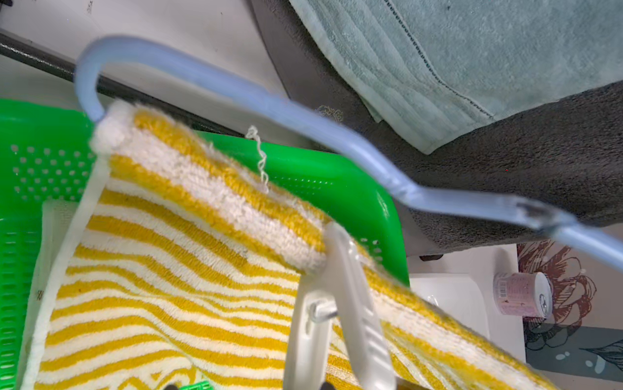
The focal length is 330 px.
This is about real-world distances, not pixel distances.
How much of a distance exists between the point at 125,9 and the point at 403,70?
0.817ft

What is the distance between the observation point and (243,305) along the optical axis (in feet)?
0.635

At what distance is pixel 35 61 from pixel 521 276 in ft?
2.548

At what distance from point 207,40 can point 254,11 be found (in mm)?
82

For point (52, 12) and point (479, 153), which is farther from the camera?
point (479, 153)

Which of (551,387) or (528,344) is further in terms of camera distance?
(528,344)

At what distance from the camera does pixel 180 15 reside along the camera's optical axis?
32.2 cm

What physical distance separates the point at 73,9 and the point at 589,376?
3.150ft

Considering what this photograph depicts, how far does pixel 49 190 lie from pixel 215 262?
0.126 metres

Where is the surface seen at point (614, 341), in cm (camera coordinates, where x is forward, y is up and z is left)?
(70.9, -25.0, -53.2)

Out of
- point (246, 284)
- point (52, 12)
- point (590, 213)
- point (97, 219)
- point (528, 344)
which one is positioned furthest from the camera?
point (528, 344)

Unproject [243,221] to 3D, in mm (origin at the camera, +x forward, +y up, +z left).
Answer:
(93, -7, 20)

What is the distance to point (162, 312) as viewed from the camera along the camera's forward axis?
0.186m

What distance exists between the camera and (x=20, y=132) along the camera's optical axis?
141 mm

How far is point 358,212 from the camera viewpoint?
342mm

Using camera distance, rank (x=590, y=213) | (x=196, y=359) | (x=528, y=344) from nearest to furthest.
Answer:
(x=196, y=359) < (x=590, y=213) < (x=528, y=344)

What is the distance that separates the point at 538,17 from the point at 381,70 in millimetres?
100

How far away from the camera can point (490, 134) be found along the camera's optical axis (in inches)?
12.62

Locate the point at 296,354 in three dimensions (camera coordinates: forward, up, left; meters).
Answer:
(0.099, -0.045, 0.005)

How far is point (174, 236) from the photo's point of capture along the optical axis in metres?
0.153

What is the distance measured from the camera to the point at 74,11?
25.1 centimetres

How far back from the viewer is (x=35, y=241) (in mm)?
199
